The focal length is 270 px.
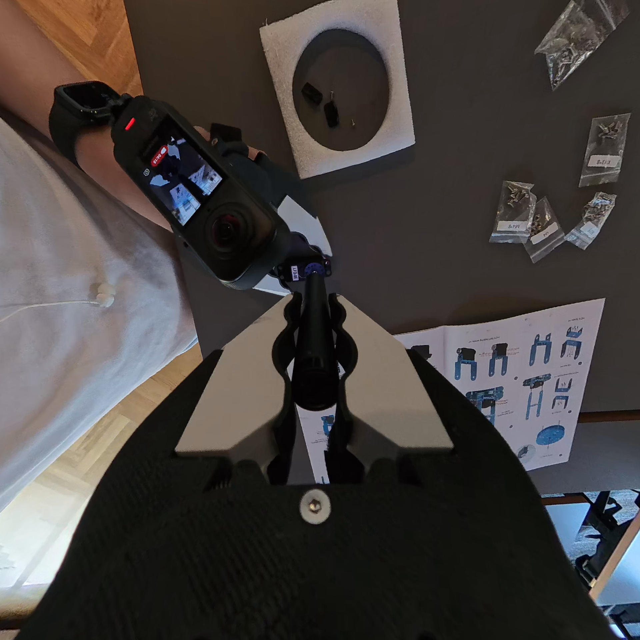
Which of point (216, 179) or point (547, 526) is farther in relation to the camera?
point (216, 179)

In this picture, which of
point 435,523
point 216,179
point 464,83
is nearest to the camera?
point 435,523

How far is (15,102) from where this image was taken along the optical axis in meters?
0.186

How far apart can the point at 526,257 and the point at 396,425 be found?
34.9 cm

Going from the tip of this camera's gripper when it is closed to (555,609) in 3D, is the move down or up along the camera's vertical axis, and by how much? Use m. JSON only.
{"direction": "down", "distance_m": 0.055}

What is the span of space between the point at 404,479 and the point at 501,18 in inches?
14.86

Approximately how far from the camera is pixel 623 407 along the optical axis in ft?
1.336

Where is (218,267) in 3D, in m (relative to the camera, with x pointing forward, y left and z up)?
(0.128, 0.048, 0.025)

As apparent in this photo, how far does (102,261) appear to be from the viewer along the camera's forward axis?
23.5 cm

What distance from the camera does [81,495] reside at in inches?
73.17

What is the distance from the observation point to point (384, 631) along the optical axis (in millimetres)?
37

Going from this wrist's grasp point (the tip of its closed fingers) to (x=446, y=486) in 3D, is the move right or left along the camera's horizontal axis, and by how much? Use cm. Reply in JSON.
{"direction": "right", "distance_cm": 2.8}

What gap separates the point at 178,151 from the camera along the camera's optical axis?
12.7 centimetres

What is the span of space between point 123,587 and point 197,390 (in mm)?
44

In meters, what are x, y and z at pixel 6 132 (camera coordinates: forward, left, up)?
(0.193, 0.225, 0.135)

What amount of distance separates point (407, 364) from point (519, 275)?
324 millimetres

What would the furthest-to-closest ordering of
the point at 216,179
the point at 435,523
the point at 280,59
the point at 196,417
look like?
the point at 280,59, the point at 216,179, the point at 196,417, the point at 435,523

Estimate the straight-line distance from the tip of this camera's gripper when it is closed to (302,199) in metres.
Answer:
0.113

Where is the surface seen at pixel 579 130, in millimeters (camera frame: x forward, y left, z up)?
(272, -262, 192)

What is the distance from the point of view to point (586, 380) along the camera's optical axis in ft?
1.265

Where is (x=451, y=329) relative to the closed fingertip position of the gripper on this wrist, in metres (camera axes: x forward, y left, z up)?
(0.189, -0.169, -0.025)

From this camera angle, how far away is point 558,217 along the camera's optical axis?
302 millimetres

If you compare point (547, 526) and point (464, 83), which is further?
point (464, 83)

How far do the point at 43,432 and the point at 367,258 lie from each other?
33.1 centimetres

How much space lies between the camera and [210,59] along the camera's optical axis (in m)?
0.239

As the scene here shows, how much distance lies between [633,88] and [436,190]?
0.201m
